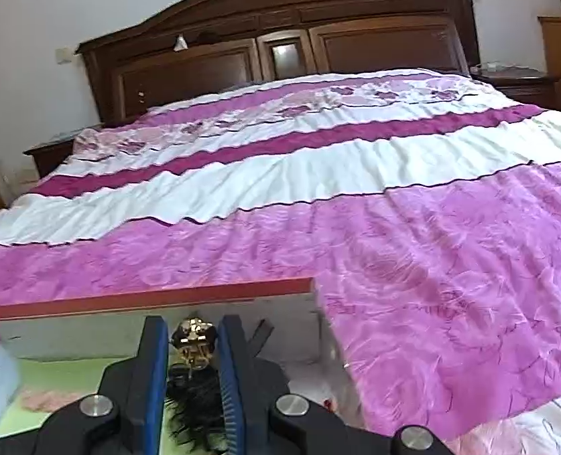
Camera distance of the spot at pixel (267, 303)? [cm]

26.8

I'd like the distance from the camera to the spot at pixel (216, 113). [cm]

148.7

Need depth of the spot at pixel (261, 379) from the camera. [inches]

3.5

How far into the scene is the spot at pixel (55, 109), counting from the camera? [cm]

199.8

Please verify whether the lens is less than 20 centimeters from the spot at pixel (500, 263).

No

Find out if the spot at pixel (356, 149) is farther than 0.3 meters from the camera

Yes

